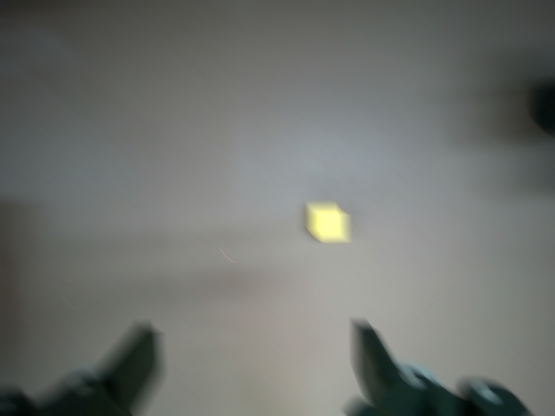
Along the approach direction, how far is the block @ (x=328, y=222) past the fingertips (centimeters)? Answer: 39.8 cm.
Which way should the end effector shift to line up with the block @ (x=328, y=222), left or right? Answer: For the block @ (x=328, y=222), it's right.
